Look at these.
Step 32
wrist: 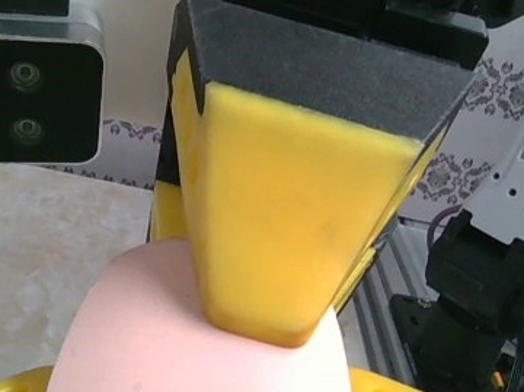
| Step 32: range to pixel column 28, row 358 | 42.8 cm. |
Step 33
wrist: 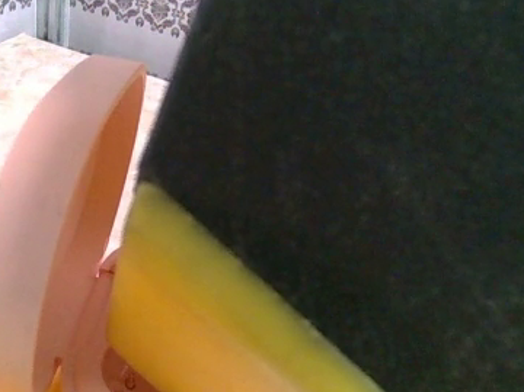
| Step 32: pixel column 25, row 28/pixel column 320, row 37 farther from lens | Pixel column 25, row 28. |
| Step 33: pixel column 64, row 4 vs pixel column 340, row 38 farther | Pixel column 64, row 4. |
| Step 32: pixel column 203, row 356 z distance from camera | 7.5 cm. |
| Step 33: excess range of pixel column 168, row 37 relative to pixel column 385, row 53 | 79.7 cm. |
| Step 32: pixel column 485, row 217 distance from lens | 47.3 cm. |
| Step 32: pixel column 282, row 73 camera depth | 9.6 cm. |
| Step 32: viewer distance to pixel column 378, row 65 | 10.6 cm. |
